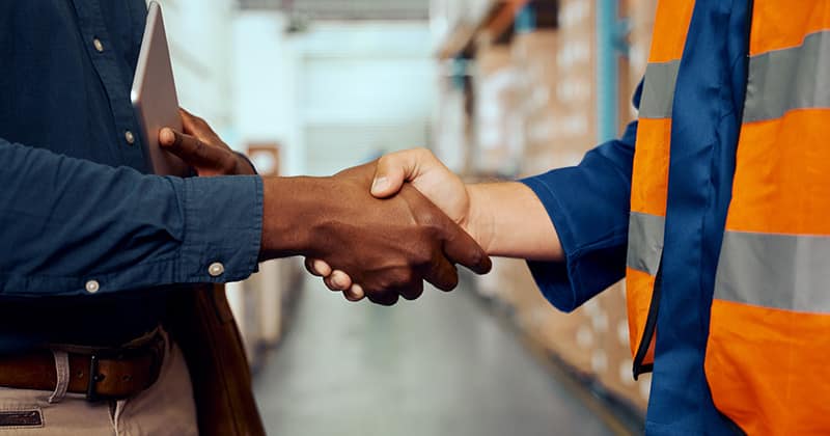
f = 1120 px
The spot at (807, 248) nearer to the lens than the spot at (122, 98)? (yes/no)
yes
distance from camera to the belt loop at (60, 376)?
115.8 centimetres
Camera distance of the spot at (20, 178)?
107.1 centimetres
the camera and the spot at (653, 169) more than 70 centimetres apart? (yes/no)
yes
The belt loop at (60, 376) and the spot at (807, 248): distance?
75.5 centimetres
